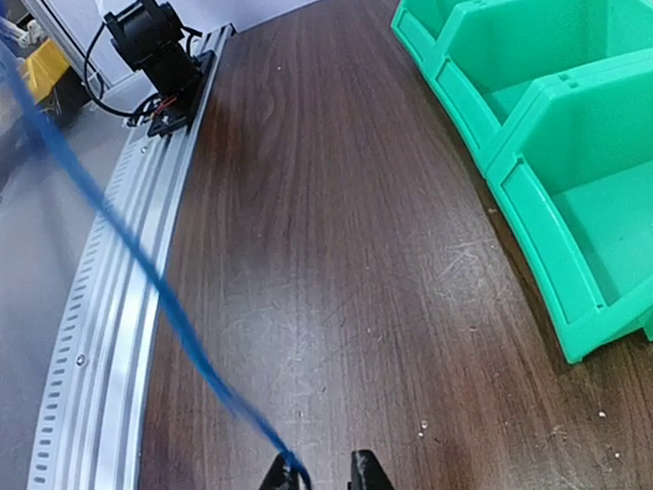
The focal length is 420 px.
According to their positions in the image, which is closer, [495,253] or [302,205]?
[495,253]

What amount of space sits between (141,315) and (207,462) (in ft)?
0.462

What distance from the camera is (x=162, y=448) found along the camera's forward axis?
0.235m

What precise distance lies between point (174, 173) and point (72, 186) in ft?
0.713

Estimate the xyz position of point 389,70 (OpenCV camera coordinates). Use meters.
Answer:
(0.063, -0.173, 0.391)

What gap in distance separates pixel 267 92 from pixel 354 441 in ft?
1.245

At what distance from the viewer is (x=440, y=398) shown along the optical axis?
7.84 inches

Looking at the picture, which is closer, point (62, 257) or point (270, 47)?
point (62, 257)

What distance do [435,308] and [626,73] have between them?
0.171 metres

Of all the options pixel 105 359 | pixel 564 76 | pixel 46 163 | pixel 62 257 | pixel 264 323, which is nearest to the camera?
pixel 564 76

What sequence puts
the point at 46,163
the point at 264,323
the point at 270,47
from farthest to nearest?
1. the point at 46,163
2. the point at 270,47
3. the point at 264,323

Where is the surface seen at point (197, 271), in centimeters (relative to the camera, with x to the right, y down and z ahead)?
(-10.1, 2.0, 31.9)

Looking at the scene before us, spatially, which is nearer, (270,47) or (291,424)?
(291,424)

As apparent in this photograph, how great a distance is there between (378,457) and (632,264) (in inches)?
6.89

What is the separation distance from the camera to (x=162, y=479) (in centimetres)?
22.2

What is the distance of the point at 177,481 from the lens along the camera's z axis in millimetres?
218

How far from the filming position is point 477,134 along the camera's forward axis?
0.812 ft

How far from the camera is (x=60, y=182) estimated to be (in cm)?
54.5

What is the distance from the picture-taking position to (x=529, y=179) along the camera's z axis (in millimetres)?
201

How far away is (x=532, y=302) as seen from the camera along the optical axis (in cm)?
21.0

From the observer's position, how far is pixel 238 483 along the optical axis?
0.207 meters

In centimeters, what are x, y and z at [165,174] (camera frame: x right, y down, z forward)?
(-17.4, -7.7, 43.0)

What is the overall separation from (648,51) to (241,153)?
1.140 feet
